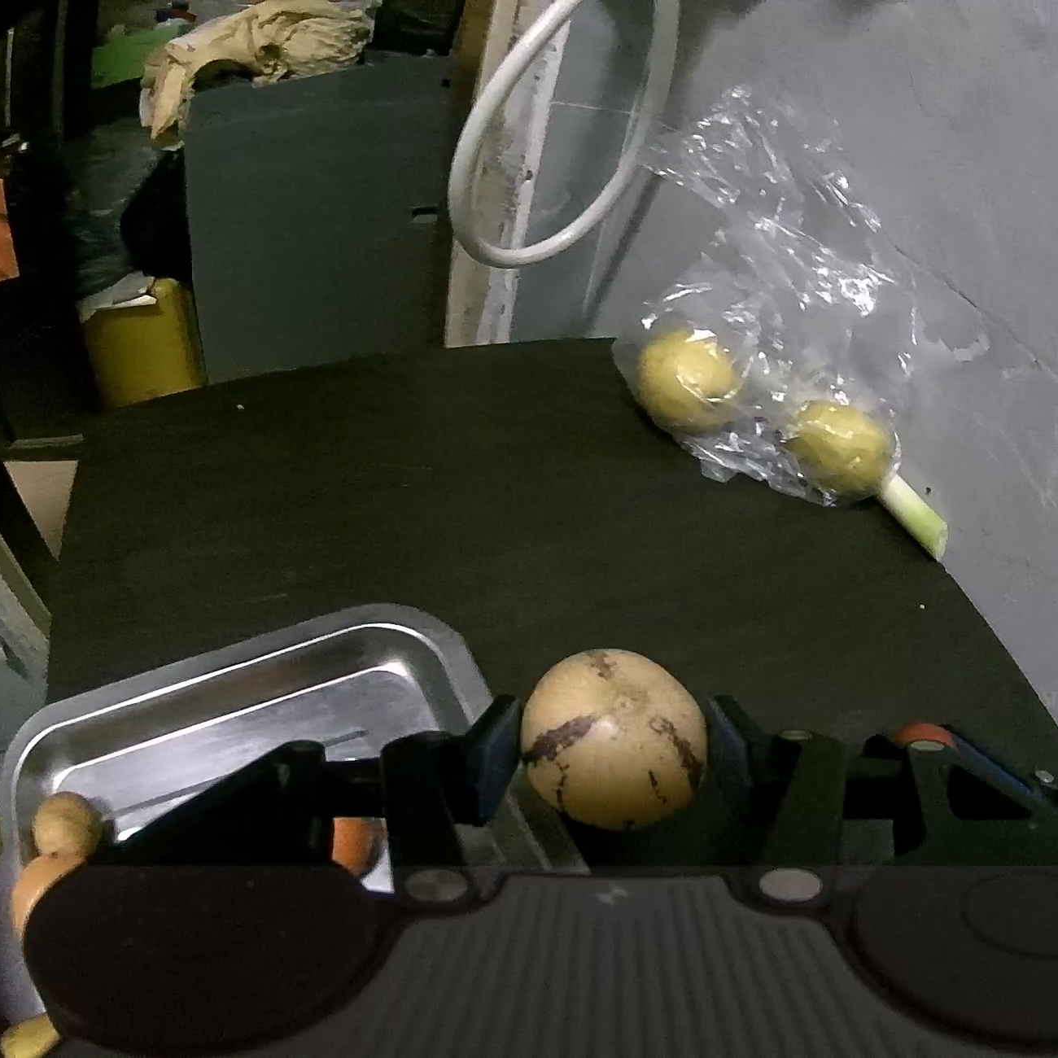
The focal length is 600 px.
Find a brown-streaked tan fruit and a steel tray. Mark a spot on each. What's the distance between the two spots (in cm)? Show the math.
Brown-streaked tan fruit: pixel (614, 749), depth ≈ 13.8 cm
Steel tray: pixel (227, 701), depth ≈ 18.7 cm
Gap in the image plane ≈ 14.5 cm
Depth gap = 18.7 − 13.8 = 4.9 cm
Distance = √(gap in the image plane² + depth gap²) = √(14.5² + 4.9²) = 15.3 cm
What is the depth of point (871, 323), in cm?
28.8
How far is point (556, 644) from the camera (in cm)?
24.8
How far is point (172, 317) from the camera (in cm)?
104.8
